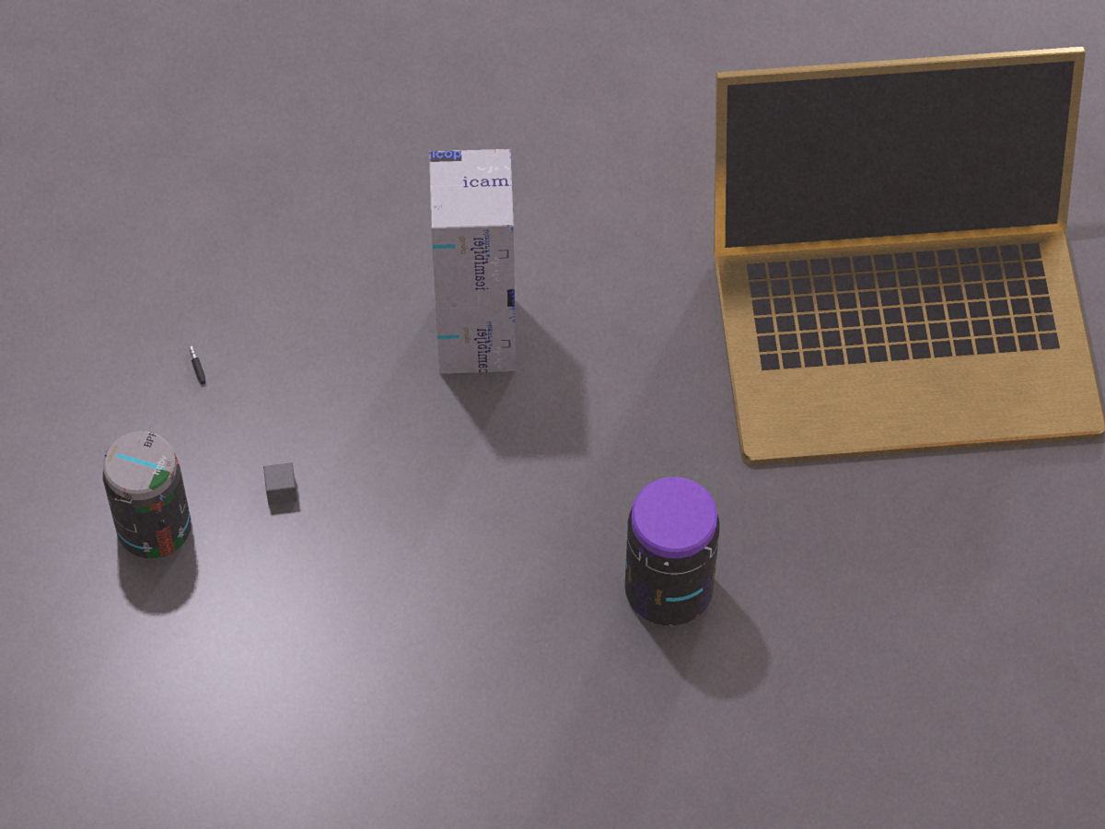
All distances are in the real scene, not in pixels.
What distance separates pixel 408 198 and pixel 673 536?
495mm

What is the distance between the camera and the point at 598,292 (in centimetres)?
269.5

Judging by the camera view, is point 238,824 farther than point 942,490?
No

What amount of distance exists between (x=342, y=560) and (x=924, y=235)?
60.2 cm

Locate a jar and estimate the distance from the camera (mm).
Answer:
[671,551], 2414 mm

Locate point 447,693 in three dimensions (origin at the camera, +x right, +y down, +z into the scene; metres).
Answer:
(-0.086, 0.230, 2.494)

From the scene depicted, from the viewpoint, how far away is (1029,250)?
2.70 m

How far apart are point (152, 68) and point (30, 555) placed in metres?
0.52

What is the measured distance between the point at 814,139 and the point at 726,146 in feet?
0.25

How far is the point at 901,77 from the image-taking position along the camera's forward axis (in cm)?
258.9

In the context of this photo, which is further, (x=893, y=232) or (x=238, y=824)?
(x=893, y=232)

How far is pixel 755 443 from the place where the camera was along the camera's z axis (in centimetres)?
260.2

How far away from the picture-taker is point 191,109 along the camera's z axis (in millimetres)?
2797

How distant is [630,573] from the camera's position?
2.49 m

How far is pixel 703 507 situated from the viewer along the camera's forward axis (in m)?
2.43

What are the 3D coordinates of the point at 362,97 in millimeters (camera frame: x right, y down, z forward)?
(-176, -294, 2805)

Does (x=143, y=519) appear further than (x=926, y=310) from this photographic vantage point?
No

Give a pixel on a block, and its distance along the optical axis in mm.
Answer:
(280, 484), 2566 mm

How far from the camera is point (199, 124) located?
278.8cm
